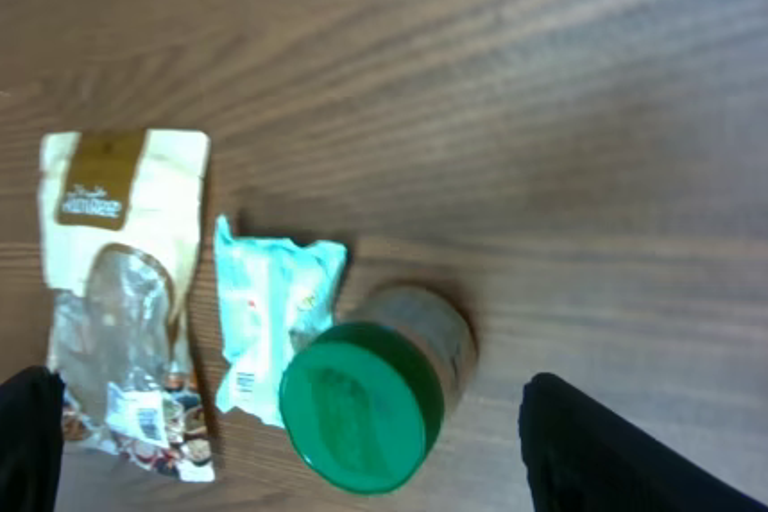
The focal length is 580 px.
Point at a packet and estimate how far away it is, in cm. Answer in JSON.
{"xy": [122, 179], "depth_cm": 36.2}
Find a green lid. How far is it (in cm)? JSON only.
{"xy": [360, 392], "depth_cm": 22.9}
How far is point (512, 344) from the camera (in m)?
0.282
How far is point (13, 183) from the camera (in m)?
0.456
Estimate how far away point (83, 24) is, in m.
0.396
